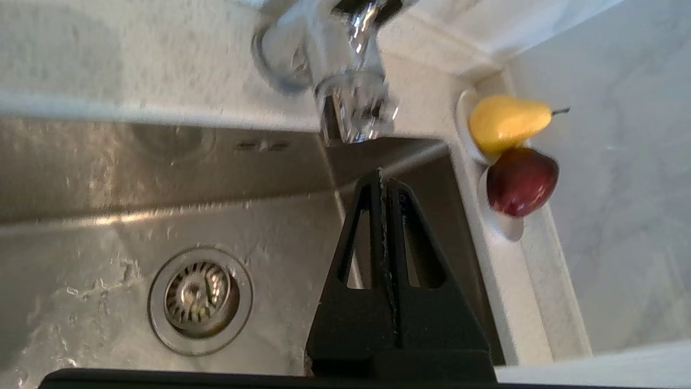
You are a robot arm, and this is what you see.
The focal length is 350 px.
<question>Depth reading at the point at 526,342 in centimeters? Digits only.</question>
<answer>42.1</answer>
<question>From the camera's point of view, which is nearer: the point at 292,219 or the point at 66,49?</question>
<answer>point at 66,49</answer>
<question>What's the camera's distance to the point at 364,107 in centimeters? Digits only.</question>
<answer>19.5</answer>
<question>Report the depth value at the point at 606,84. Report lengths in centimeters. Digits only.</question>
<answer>42.1</answer>
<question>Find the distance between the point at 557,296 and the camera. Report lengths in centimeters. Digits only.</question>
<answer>46.6</answer>
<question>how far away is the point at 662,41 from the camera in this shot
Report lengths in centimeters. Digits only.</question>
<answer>38.5</answer>
